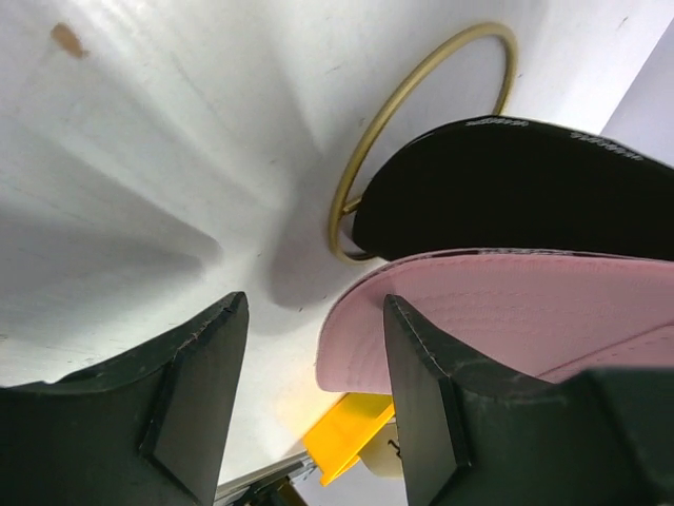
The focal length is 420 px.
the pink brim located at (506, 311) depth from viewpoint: 13.9 cm
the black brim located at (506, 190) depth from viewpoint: 15.4 cm
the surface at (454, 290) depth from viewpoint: 14.0 cm
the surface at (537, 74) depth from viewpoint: 27.3 cm
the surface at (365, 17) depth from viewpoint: 12.9 cm
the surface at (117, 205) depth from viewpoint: 11.1 cm
